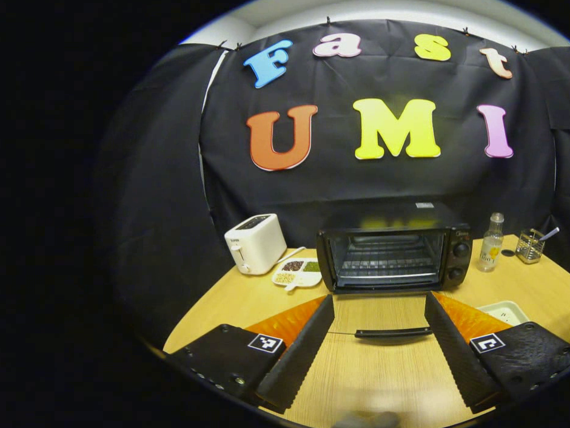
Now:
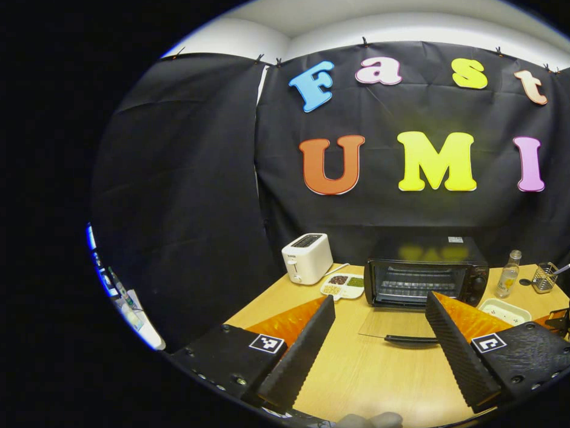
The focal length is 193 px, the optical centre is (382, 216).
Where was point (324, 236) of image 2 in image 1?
[272, 216]
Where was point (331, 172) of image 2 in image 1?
[280, 144]
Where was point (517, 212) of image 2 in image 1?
[485, 180]
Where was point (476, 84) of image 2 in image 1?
[439, 57]
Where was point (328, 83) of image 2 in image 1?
[284, 59]
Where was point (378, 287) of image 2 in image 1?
[338, 269]
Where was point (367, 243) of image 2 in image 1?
[322, 220]
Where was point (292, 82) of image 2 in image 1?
[247, 61]
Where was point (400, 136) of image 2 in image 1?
[356, 104]
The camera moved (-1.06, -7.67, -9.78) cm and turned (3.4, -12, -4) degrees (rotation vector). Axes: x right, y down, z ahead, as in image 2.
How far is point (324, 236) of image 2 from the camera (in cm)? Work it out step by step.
Same point in image 1: (272, 216)
Lens distortion: too large to triangulate
Estimated depth ≈ 79.2 cm
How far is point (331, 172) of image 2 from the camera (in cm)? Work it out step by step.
Same point in image 1: (280, 144)
Lens distortion: too large to triangulate
Estimated depth ≈ 84.6 cm
